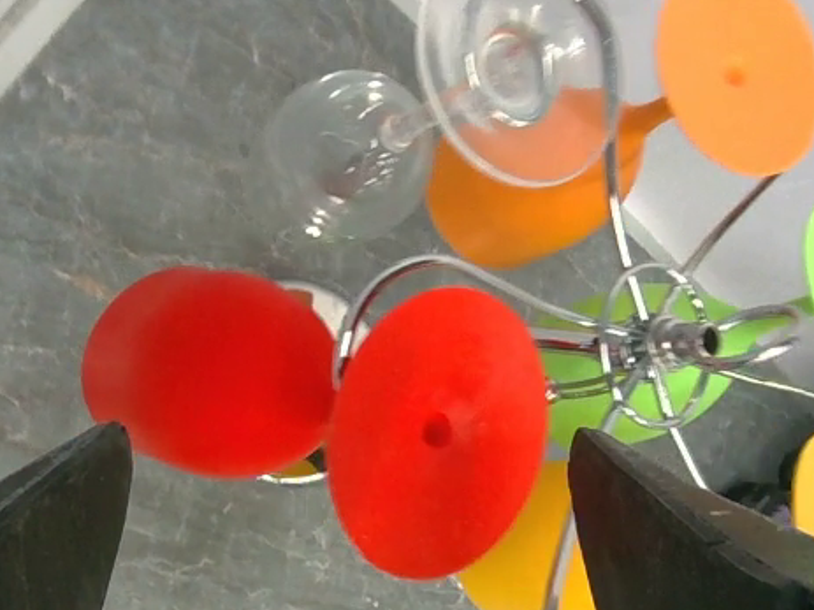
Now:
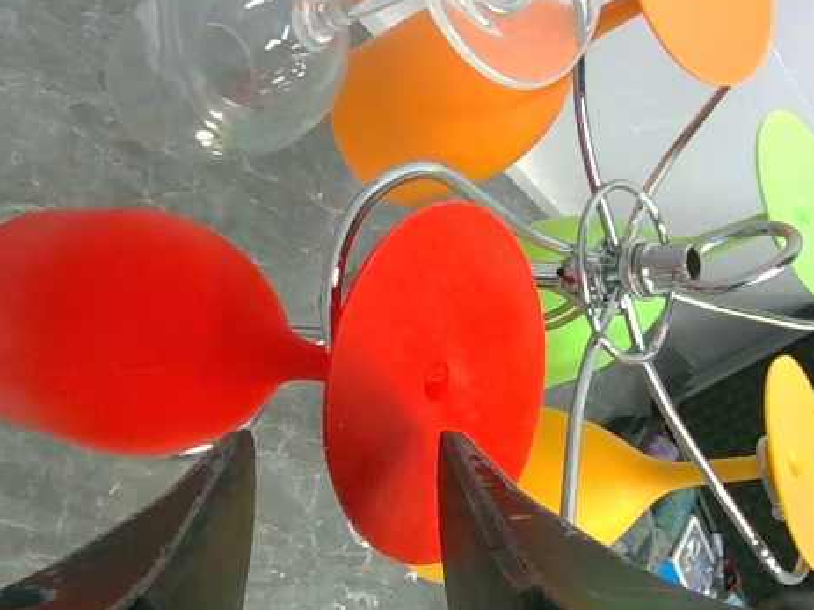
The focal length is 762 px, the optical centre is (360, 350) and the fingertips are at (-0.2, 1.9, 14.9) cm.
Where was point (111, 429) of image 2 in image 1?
[194, 454]
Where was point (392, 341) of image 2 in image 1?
[395, 398]
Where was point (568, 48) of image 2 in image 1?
[584, 152]
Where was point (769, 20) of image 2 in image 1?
out of view
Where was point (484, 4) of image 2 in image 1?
[502, 121]
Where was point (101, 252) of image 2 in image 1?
[196, 310]
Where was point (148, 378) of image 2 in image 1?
[222, 415]
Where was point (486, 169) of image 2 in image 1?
[550, 244]
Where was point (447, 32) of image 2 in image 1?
[462, 148]
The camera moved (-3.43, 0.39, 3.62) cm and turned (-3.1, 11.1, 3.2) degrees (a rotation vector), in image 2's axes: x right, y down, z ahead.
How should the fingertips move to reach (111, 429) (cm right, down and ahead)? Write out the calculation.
Match in image 1: (194, 454)
Lens distortion: small
Without the rotation = (194, 454) rotated by (3.1, -11.1, -3.2) degrees = (38, 431)
Parallax in x = 38 - 111 = -73 px
Pixels from centre = 38 - 360 = -322 px
Depth = (focal length * move right - pixels from centre * move ahead) / parallax = (762 * (-3.43) - (-322) * 3.62) / (-73) = (-2613.66 - (-1165.64)) / (-73) = -1448.02 / (-73) = 19.8 cm
Right of the camera = (x - centre x) * depth / focal length = (111 - 360) * 19.8 / 762 = -6.5 cm
Down from the camera = (y - centre y) * depth / focal length = (429 - 350) * 19.8 / 762 = 2.1 cm
Offset = (right, down, depth) - fingertips = (-6.5, 2.1, 19.8) - (-0.2, 1.9, 14.9) = (-6.3, 0.2, 4.9) cm
Between the fingers? no
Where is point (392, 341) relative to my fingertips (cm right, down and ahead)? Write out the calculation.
Match in image 1: (395, 398)
Lens distortion: small
Without the rotation = (395, 398) rotated by (3.1, -11.1, -3.2) degrees = (248, 359)
Parallax in x = 248 - 392 = -144 px
Pixels from centre = 248 - 360 = -112 px
Depth = (focal length * move right - pixels from centre * move ahead) / parallax = (762 * (-3.43) - (-112) * 3.62) / (-144) = (-2613.66 - (-405.44)) / (-144) = -2208.22 / (-144) = 15.3 cm
Right of the camera = (x - centre x) * depth / focal length = (392 - 360) * 15.3 / 762 = 0.6 cm
Down from the camera = (y - centre y) * depth / focal length = (341 - 350) * 15.3 / 762 = -0.2 cm
Offset = (right, down, depth) - fingertips = (0.6, -0.2, 15.3) - (-0.2, 1.9, 14.9) = (0.8, -2.1, 0.4) cm
Between the fingers? no
